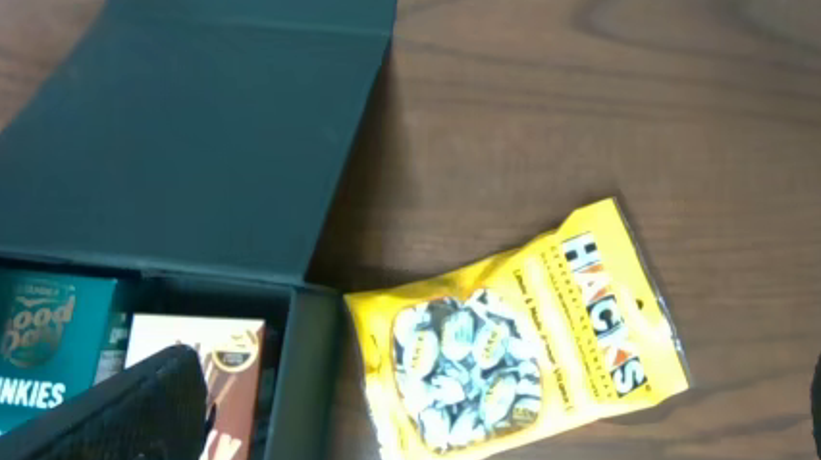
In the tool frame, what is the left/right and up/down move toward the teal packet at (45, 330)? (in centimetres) To center the teal packet at (45, 330) on the tool axis, the gripper moves 24.1 centimetres left and 14.6 centimetres down.
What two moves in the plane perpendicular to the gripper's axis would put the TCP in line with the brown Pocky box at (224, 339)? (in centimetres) It's 15.1 centimetres left and 15.7 centimetres down in the gripper's frame.
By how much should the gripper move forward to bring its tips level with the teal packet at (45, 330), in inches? I'd say 7.4 inches.
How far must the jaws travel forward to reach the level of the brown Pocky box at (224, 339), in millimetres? Approx. 195 millimetres.
